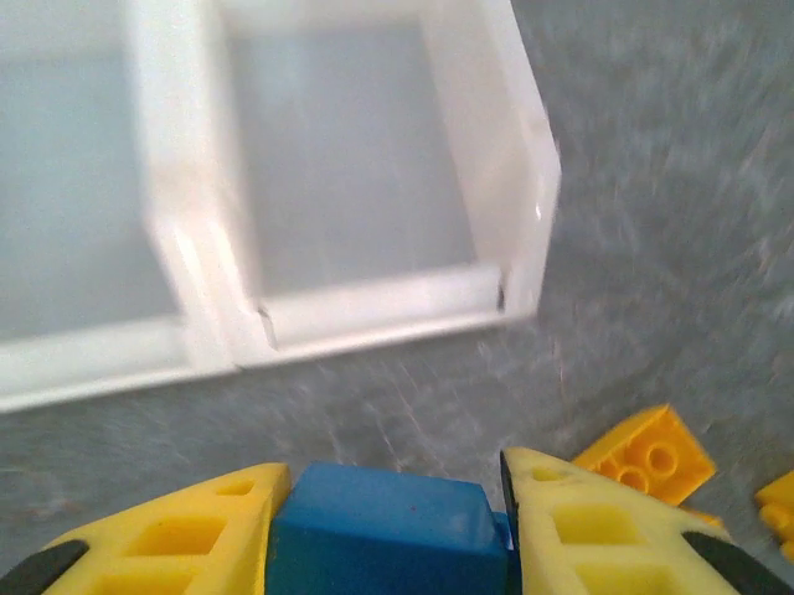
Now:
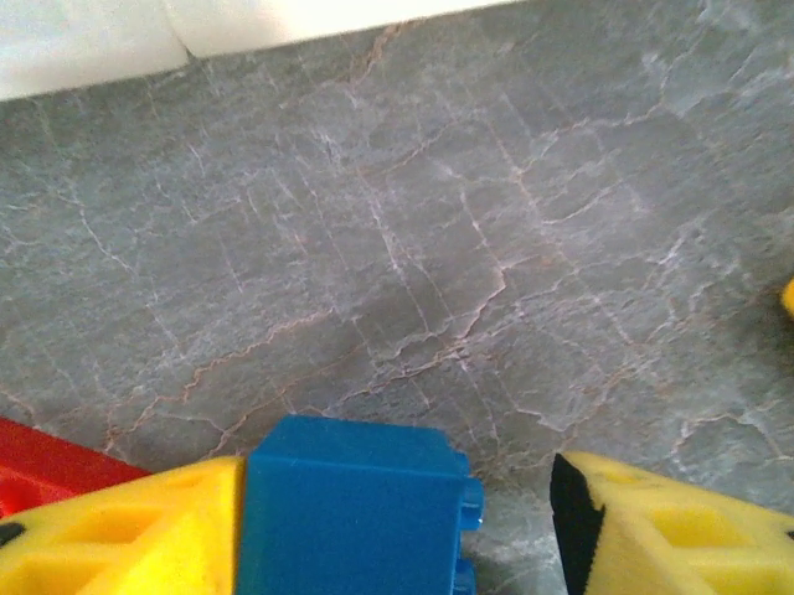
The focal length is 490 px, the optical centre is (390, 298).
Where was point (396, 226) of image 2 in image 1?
[343, 440]
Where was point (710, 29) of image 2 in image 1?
[515, 333]
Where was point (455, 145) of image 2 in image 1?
[377, 395]
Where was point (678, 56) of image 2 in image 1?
[498, 347]
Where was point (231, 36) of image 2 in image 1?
[264, 364]
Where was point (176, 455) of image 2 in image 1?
hidden
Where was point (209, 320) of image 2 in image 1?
hidden
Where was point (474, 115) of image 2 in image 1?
[388, 378]
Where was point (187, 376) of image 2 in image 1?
hidden
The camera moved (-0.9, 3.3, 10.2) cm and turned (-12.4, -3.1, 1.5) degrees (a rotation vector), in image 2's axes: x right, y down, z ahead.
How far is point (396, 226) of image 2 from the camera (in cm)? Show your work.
In image 1: (343, 440)
Lens distortion: small
Corrected for the turn = (343, 440) rotated by (12.4, 3.1, -1.5) degrees = (373, 331)
Shift in y = 331 − 226 = 105 px
Pixels from centre = 331 − 298 = 33 px
Depth = (focal length × move down − pixels from centre × move ahead) / shift = (490 × 3.3 − 33 × 10.2) / 105 = (1617 − 336.6) / 105 = 1280.4 / 105 = 12.2 cm
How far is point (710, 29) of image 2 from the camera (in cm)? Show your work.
In image 1: (515, 333)
Lens distortion: small
Corrected for the turn = (515, 333) rotated by (12.4, 3.1, -1.5) degrees = (544, 222)
Shift in y = 222 − 29 = 193 px
Pixels from centre = 222 − 298 = -76 px
Depth = (focal length × move down − pixels from centre × move ahead) / shift = (490 × 3.3 − (-76) × 10.2) / 193 = (1617 − (-775.2)) / 193 = 2392.2 / 193 = 12.4 cm
